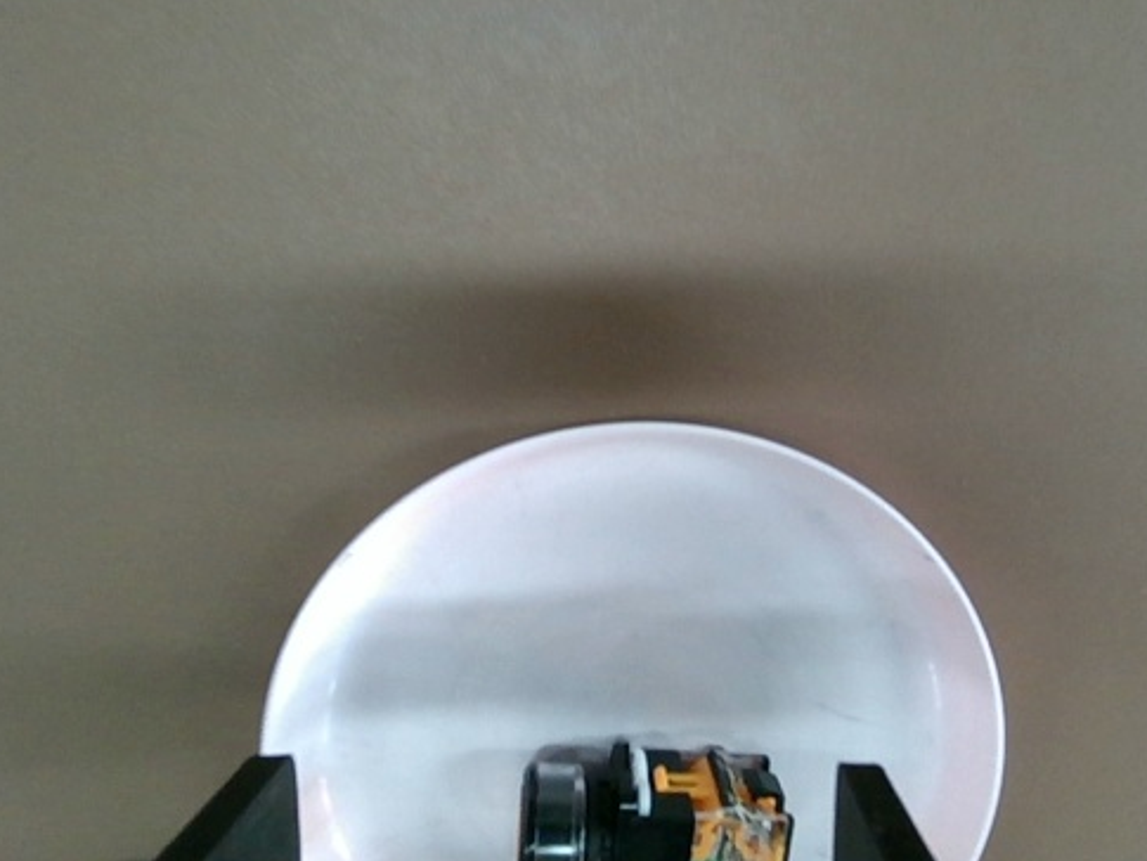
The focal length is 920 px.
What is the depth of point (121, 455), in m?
0.219
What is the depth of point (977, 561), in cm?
23.8
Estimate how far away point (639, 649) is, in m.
0.237
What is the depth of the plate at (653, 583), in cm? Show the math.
Physical size ≈ 18.0 cm
Opposite edges: (266, 719), (1001, 719)
Apparent size = 1001 − 266 = 735 px
Distance from the camera = focal length × physical size / apparent size = 920 × 18.0 / 735 = 22.5 cm
